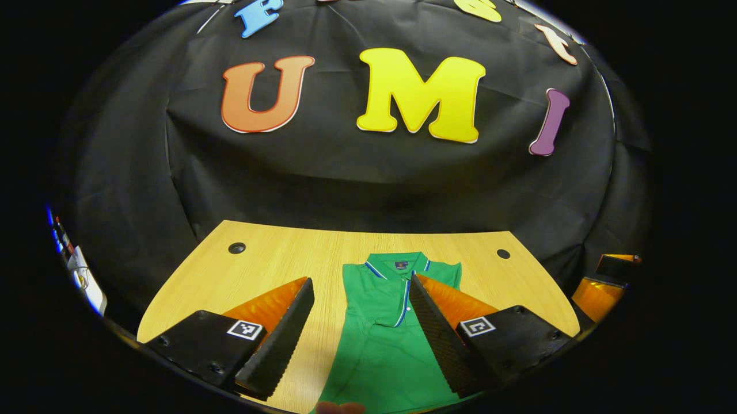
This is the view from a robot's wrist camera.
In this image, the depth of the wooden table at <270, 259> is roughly 0.417 metres.
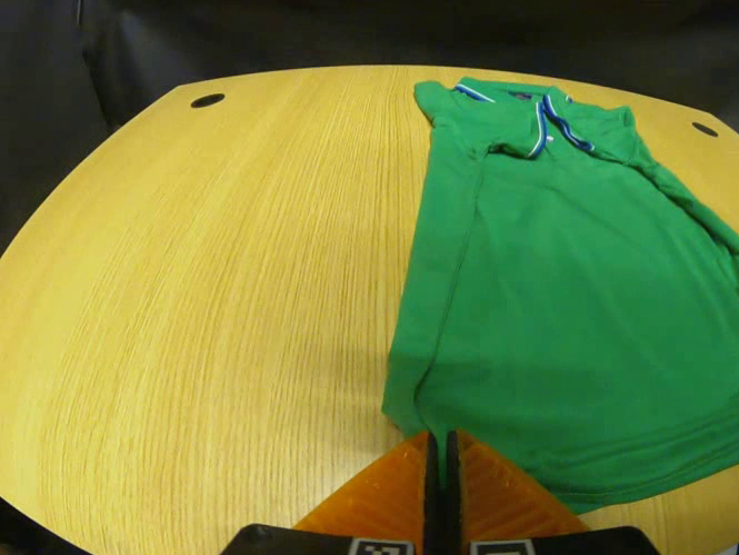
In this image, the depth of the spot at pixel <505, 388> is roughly 0.145 metres.
